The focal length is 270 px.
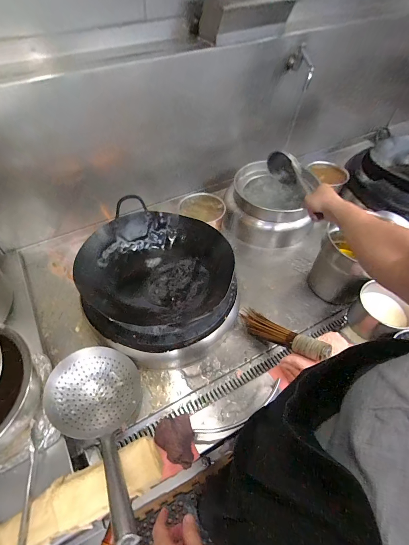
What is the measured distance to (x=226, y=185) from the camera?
126.8 cm

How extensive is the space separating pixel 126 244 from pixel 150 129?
455 mm

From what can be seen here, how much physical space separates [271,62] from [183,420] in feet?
3.886

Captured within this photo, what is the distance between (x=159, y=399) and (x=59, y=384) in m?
0.258

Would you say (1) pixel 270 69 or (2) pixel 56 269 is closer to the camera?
(2) pixel 56 269

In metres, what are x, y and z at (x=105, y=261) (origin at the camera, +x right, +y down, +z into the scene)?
(-0.294, -0.024, 0.803)

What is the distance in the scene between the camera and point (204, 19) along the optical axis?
914 millimetres

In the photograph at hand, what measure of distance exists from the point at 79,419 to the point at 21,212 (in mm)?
712

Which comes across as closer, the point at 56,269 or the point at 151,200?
the point at 56,269

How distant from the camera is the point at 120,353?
69.9cm

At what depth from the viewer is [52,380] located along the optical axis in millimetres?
626

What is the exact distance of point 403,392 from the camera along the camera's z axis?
224 millimetres

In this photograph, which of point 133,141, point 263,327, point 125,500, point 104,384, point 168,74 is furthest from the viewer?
point 133,141

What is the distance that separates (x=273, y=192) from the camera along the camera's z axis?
1.113 meters

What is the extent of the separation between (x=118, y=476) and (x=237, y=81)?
1256 mm

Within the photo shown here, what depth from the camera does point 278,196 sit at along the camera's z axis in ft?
3.639

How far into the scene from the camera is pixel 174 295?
0.777 meters

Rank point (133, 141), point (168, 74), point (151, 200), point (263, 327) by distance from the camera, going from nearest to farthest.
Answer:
point (263, 327) → point (168, 74) → point (133, 141) → point (151, 200)

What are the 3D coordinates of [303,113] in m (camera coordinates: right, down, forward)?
(0.463, -0.725, 1.462)

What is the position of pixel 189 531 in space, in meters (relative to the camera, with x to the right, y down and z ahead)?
(-0.021, 0.359, 0.322)

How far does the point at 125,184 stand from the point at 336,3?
3.166 ft

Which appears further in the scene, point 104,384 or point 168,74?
point 168,74

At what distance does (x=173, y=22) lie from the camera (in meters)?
0.935
